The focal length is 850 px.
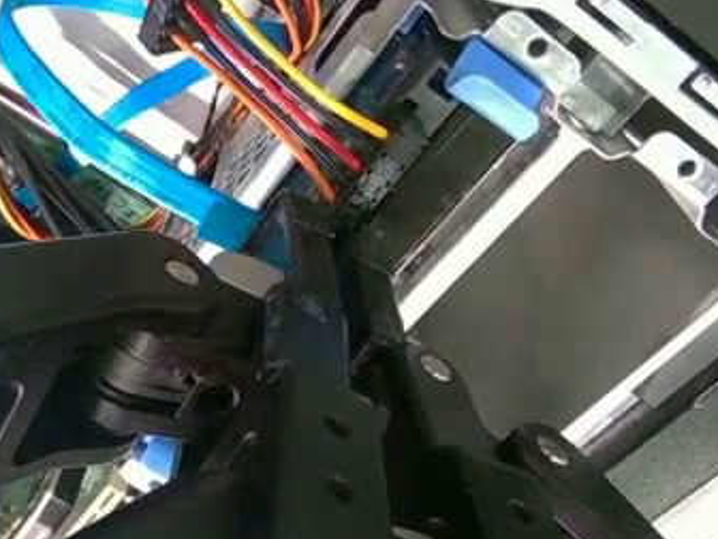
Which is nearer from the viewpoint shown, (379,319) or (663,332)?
(379,319)

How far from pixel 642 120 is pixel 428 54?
3.9 centimetres

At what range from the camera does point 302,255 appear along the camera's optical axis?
138 mm

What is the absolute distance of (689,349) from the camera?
0.17 meters

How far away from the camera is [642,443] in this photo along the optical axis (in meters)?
0.17

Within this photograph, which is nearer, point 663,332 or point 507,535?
point 507,535

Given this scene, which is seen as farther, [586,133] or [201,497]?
[586,133]

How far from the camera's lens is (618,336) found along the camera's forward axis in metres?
0.19

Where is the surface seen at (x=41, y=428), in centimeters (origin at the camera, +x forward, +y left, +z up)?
(10.3, 4.0, -2.0)

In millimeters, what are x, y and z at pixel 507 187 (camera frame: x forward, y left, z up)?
(163, -27, 15)

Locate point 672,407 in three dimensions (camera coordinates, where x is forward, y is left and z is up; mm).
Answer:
(167, -59, -26)

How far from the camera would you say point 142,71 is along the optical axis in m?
0.30

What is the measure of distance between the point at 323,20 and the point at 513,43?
7.9 cm

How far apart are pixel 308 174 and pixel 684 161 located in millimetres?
67

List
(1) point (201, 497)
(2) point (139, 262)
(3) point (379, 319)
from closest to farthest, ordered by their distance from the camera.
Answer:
(1) point (201, 497) → (2) point (139, 262) → (3) point (379, 319)

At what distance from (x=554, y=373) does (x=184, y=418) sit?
121 millimetres

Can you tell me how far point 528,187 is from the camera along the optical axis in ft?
0.53

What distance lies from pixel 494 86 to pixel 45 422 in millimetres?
88

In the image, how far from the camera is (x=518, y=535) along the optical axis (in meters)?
0.09

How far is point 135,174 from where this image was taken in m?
0.16

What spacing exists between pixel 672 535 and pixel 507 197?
13.08 inches

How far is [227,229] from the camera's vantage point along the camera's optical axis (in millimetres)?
157

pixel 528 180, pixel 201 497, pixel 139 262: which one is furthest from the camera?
pixel 528 180
